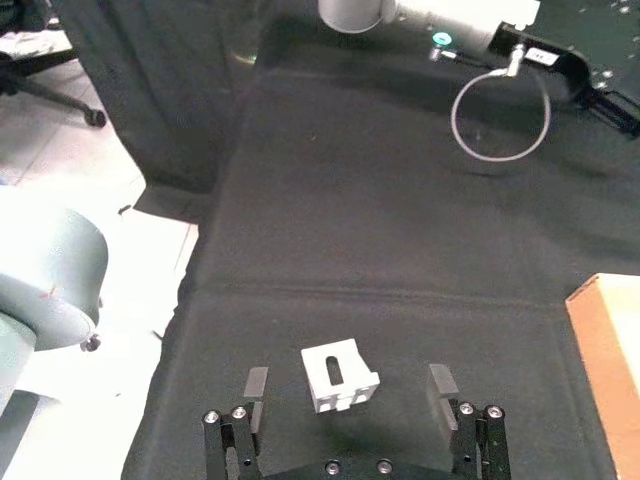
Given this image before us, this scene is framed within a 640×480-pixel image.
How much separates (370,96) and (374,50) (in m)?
0.085

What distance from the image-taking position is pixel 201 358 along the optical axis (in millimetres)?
251

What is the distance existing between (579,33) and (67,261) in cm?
39.6

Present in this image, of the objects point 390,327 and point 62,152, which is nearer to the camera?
point 390,327

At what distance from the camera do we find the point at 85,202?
3.718 feet

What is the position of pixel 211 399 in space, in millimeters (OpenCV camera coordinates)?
(-65, 96, 237)

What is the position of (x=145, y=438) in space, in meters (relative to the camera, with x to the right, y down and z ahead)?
(-0.099, 0.113, 0.223)

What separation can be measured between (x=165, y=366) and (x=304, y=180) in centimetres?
18.1

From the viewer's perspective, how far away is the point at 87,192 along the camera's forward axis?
1154 millimetres

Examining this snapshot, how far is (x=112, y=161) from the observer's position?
1220 mm

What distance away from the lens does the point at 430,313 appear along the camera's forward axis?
0.276 meters

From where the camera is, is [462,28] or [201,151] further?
[201,151]

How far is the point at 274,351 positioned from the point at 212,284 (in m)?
0.067

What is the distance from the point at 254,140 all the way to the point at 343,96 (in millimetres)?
110

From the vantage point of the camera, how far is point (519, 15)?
0.901 ft

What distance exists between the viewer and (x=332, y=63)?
1.423 ft

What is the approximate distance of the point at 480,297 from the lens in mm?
285

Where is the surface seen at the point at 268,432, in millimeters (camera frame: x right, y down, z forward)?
(-29, 112, 229)

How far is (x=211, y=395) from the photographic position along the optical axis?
238 mm

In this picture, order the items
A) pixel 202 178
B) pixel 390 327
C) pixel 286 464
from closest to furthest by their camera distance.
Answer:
pixel 286 464 < pixel 390 327 < pixel 202 178

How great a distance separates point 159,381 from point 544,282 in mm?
280

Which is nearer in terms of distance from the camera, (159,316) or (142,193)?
(159,316)

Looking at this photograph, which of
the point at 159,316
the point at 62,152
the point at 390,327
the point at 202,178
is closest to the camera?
the point at 390,327
